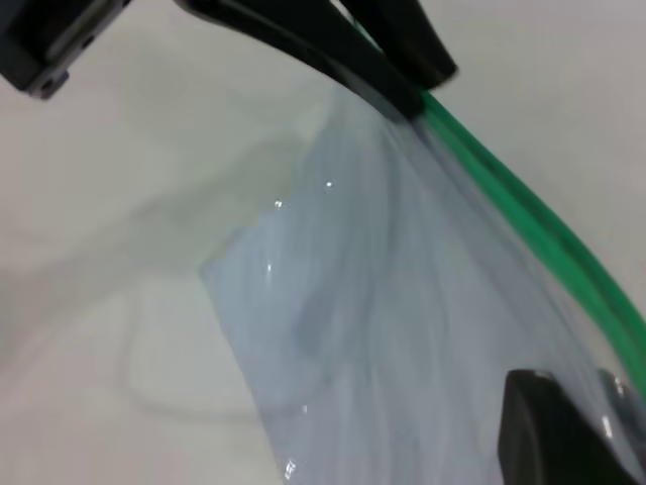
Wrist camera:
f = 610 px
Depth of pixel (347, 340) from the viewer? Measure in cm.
32.9
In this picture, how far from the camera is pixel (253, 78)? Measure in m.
0.458
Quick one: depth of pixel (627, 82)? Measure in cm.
34.7
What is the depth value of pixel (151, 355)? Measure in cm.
37.2
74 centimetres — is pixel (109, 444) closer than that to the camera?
yes
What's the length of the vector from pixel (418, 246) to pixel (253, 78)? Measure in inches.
8.1
